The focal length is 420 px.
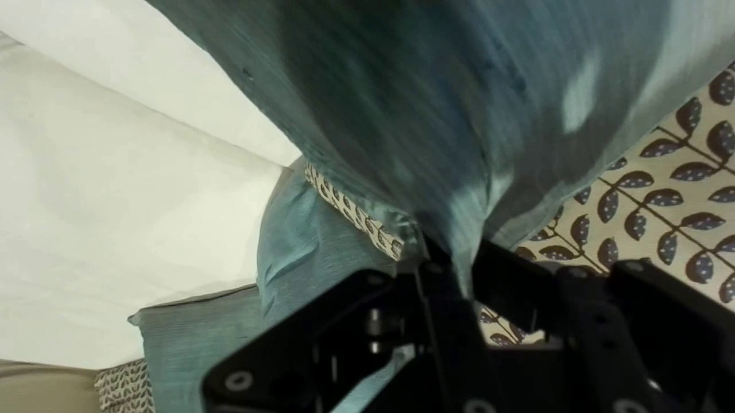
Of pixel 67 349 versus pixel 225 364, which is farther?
pixel 67 349

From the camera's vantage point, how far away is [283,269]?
1.979ft

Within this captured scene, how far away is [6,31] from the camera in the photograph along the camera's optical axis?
49.0 centimetres

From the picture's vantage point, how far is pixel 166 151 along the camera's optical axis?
61.5 cm

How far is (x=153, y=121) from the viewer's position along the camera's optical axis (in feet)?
1.905

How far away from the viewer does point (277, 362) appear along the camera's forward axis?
0.290ft

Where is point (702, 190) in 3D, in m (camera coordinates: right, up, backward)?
(0.197, 0.011, -0.250)

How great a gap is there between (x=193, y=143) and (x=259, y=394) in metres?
0.591

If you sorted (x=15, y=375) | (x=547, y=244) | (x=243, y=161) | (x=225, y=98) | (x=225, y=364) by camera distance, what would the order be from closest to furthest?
(x=225, y=364), (x=547, y=244), (x=225, y=98), (x=243, y=161), (x=15, y=375)

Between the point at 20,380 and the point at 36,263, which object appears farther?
the point at 20,380

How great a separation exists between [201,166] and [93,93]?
0.163 m

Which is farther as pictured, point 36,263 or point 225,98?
point 36,263

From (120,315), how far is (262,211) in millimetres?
474

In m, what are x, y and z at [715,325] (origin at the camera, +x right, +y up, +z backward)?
(0.081, -0.028, -0.099)

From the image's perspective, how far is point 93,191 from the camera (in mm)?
665

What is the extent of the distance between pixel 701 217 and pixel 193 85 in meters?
0.541

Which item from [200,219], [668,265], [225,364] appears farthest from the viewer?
[200,219]

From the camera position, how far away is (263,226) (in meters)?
0.662

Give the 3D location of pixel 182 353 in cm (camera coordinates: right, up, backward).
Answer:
(-36.1, -28.0, -81.1)

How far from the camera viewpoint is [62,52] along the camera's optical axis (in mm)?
508

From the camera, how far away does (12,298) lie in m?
0.850

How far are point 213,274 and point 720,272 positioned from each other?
77.4cm

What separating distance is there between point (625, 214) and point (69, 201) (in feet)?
2.501
